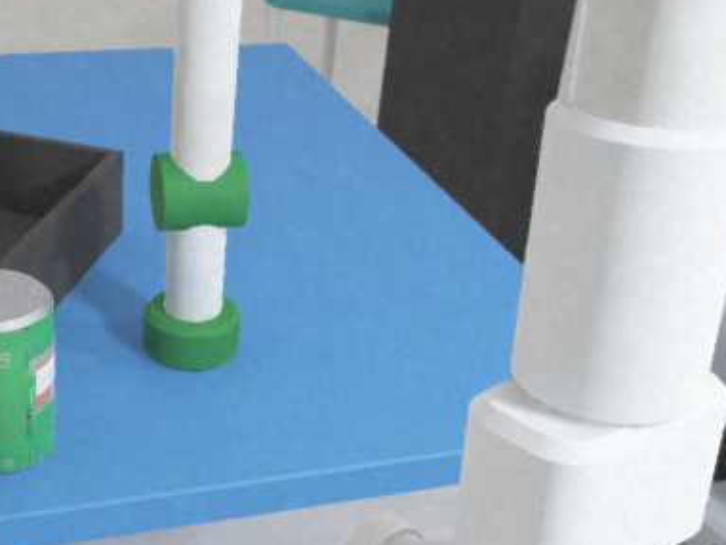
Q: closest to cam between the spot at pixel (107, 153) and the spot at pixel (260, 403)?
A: spot at pixel (260, 403)
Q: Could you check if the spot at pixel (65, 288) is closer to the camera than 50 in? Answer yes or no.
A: yes
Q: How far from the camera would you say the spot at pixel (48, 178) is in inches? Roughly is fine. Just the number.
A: 41
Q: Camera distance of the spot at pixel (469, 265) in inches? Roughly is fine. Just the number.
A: 42
